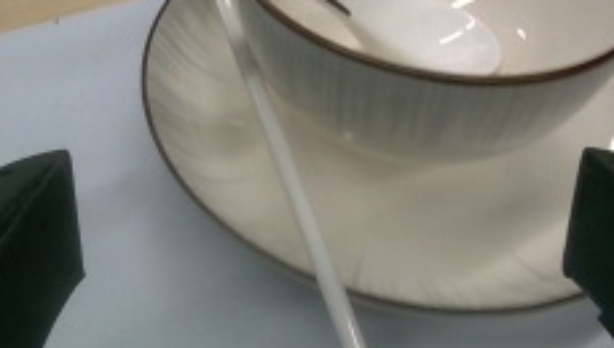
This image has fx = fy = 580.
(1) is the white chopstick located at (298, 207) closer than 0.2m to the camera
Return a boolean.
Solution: True
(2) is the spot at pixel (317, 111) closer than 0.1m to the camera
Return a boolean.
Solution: False
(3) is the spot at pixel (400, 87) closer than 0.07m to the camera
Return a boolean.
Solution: False
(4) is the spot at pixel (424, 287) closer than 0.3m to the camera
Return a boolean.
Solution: True
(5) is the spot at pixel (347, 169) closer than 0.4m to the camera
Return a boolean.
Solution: True
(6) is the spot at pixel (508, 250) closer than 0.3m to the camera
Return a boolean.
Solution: True
